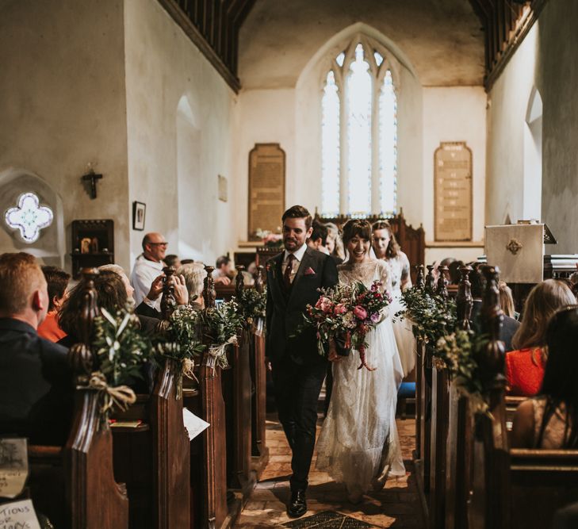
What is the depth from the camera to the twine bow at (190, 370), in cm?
270.5
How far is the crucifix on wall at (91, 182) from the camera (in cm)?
811.7
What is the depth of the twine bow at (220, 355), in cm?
338.7
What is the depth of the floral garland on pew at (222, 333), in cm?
350.6
